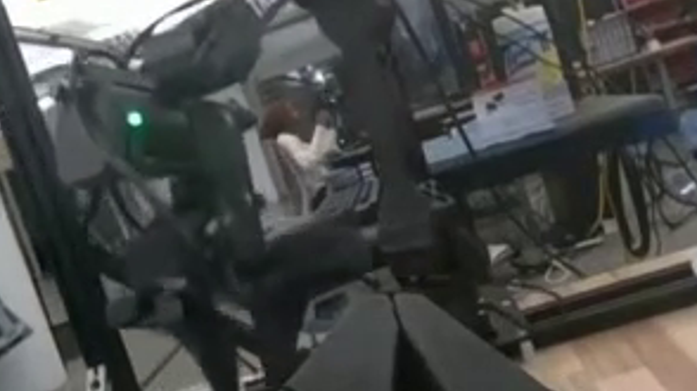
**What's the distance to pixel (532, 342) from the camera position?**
0.757 meters

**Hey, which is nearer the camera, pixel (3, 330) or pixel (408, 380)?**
pixel (408, 380)

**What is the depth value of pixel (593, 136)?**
1.279 meters

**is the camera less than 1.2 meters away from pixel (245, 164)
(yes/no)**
yes

